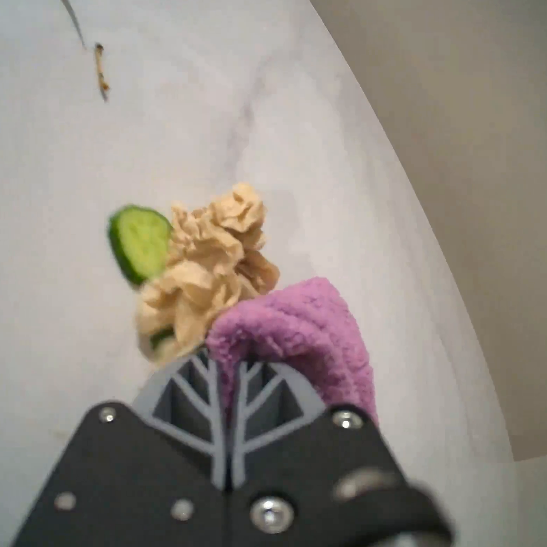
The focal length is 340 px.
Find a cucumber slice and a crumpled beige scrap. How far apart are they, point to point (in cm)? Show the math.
Cucumber slice: pixel (140, 243), depth ≈ 11.8 cm
Crumpled beige scrap: pixel (211, 267), depth ≈ 11.7 cm
Gap in the image plane ≈ 2.6 cm
Depth gap = 11.8 − 11.7 = 0.1 cm
Total distance = √(gap in the image plane² + depth gap²) = √(2.6² + 0.1²) = 2.6 cm
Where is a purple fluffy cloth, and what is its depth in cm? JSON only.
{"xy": [300, 329], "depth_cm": 10.4}
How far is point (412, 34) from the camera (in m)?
0.70
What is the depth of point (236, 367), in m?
0.10
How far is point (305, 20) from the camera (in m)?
0.52
